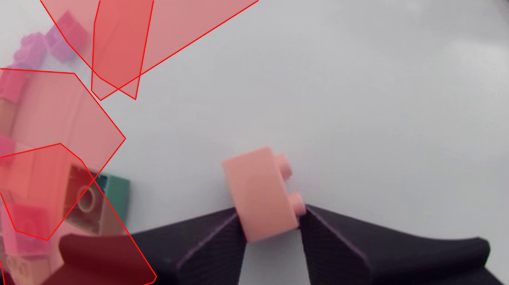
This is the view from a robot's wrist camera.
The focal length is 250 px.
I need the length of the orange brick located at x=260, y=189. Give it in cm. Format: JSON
{"value_cm": 3.2}
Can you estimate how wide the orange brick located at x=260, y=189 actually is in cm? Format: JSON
{"value_cm": 2.0}
